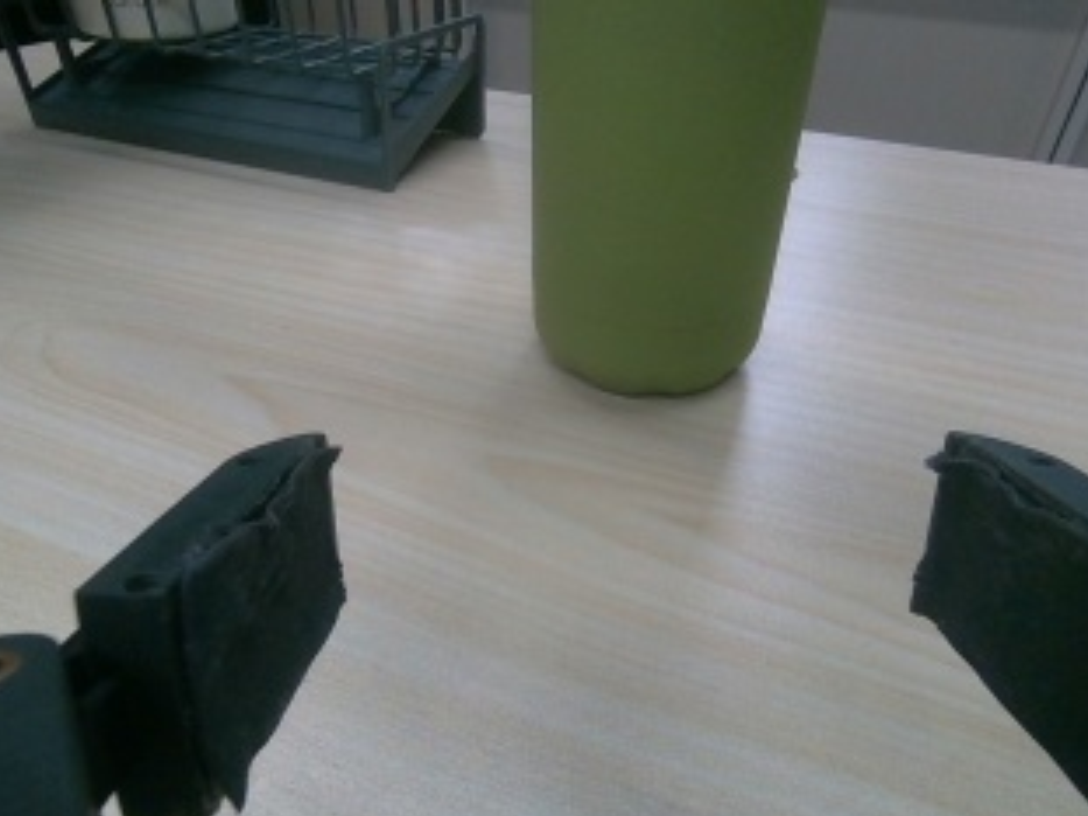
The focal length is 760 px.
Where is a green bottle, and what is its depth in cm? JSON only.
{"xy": [669, 78], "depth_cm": 16.8}
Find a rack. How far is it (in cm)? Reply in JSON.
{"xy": [295, 85], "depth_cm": 38.8}
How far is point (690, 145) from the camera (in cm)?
17.7
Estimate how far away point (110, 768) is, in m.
0.06
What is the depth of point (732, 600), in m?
0.17
